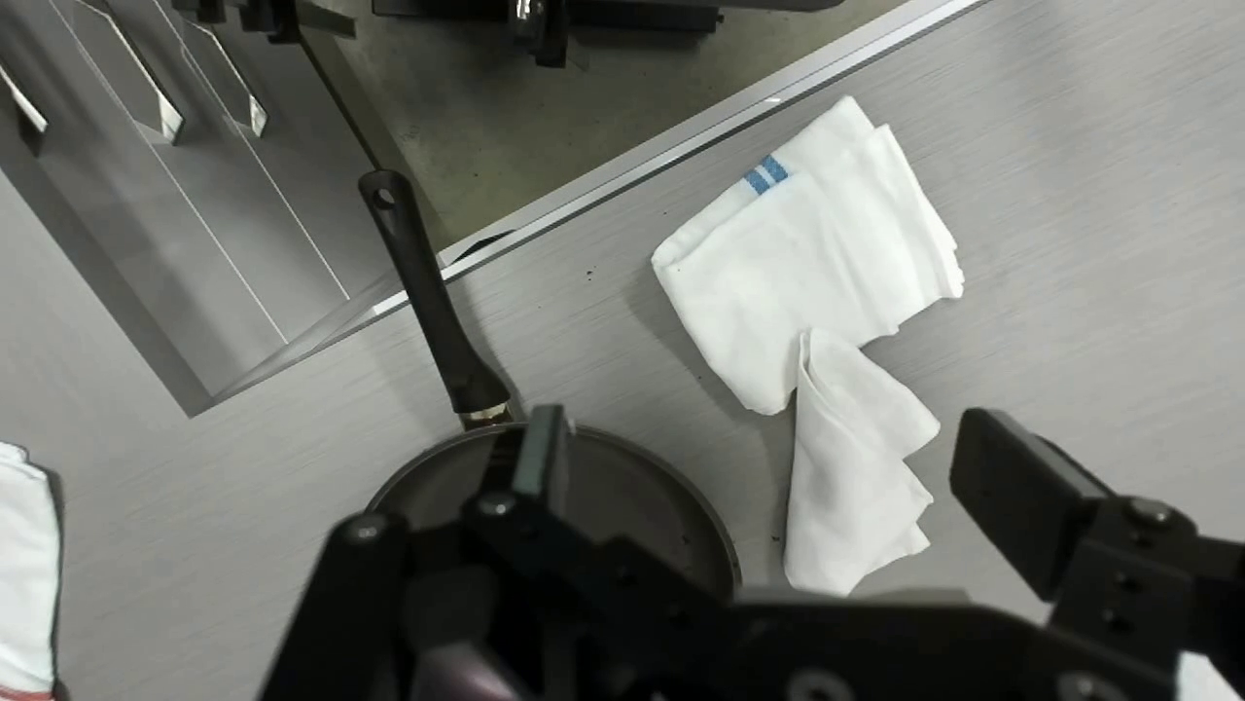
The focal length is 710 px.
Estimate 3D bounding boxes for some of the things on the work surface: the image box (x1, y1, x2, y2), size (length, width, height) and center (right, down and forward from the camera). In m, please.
- white cloth napkin: [652, 98, 964, 415], [0.193, 0.159, 0.025], [0.134, -0.063, 0.525] m

